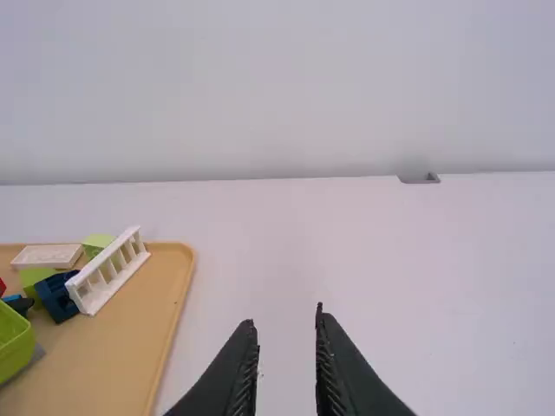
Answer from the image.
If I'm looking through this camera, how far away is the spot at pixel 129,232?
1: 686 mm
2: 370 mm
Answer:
2: 370 mm
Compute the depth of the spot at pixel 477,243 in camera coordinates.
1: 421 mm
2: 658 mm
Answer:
1: 421 mm
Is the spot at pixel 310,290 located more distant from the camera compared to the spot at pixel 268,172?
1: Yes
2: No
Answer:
2: No
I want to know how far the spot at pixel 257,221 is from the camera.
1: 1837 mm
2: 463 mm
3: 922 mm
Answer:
2: 463 mm
